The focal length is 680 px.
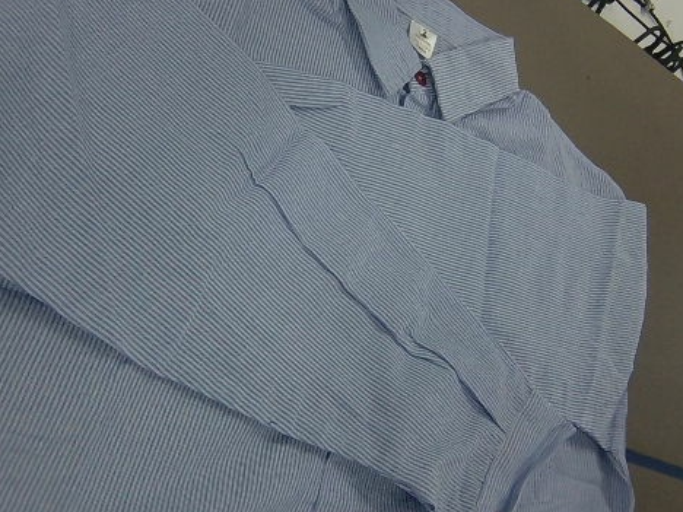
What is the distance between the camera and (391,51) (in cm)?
48.3

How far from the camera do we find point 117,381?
1.098 ft

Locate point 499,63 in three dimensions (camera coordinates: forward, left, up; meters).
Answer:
(0.547, -0.127, 0.155)

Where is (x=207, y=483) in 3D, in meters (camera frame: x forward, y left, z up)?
(0.352, 0.069, -0.117)

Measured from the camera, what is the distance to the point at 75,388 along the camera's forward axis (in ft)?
1.058

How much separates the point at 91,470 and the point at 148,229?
121mm

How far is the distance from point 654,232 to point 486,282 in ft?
0.798

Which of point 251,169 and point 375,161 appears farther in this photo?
point 375,161

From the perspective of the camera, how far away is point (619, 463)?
21.07 inches

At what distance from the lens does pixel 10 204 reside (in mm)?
309

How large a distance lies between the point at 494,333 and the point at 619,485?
0.164 m

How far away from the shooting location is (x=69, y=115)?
13.47 inches

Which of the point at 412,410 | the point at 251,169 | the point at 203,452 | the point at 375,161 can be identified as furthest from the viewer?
the point at 375,161

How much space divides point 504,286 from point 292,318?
0.186m

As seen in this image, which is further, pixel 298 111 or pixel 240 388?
pixel 298 111

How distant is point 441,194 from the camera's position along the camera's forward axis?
0.491m

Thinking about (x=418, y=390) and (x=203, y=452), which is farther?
(x=418, y=390)

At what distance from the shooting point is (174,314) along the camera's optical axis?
35.3 cm

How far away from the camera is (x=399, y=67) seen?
485mm

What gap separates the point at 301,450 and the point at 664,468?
36.5 centimetres

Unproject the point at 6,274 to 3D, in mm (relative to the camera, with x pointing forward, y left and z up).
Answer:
(301, 152, -9)

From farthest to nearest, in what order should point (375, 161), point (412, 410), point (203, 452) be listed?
point (375, 161) > point (412, 410) > point (203, 452)

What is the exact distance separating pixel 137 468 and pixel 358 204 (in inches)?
8.18
